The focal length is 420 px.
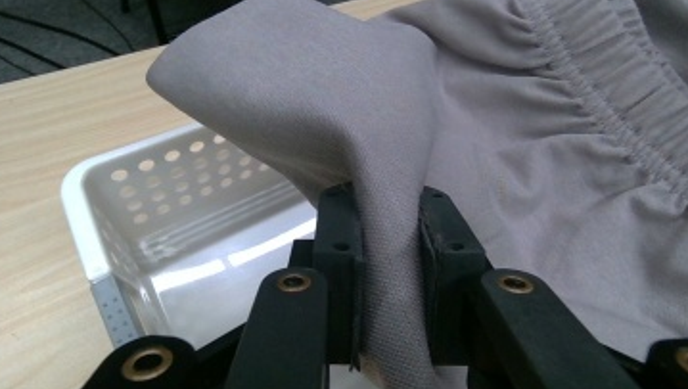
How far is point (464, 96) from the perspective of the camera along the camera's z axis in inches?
7.67

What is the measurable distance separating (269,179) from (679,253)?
0.799ft

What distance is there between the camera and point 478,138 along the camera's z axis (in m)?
0.189

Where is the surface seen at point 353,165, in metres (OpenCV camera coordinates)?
(0.003, -0.007, 0.109)

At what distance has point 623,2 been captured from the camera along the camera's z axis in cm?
17.9

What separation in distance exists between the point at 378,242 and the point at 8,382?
0.256 m

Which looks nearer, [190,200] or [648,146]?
[648,146]

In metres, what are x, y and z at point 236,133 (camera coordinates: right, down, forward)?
(-0.033, -0.019, 0.129)

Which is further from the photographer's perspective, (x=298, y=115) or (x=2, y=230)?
(x=2, y=230)

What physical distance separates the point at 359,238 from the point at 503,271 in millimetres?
29

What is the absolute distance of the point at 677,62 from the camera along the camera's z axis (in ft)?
0.584

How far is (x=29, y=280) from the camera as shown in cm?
26.0

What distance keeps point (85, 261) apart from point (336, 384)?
15.8 centimetres

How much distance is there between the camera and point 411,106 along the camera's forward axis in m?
0.146

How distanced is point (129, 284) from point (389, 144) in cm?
16.9

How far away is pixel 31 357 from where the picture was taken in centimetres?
23.8

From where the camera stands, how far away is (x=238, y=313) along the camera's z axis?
0.883 feet

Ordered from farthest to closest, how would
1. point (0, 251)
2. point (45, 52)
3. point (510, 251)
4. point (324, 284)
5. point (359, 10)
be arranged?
point (45, 52) > point (359, 10) > point (0, 251) > point (510, 251) > point (324, 284)

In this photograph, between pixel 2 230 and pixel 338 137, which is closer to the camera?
pixel 338 137

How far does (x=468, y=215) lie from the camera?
17.0 cm

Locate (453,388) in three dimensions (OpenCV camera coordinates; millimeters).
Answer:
(23, 40, 85)

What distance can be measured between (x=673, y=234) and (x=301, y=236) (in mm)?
216

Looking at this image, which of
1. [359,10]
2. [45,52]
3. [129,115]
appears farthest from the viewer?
[45,52]
